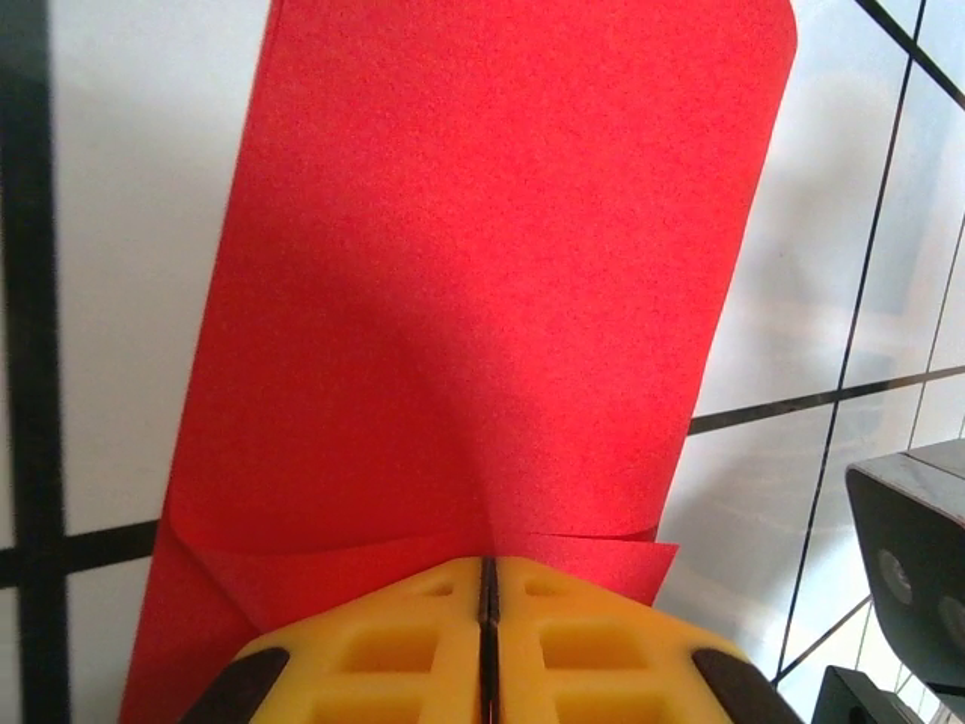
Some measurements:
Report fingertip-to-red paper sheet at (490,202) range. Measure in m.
The gap between the jaw tips and the red paper sheet is about 0.058m.
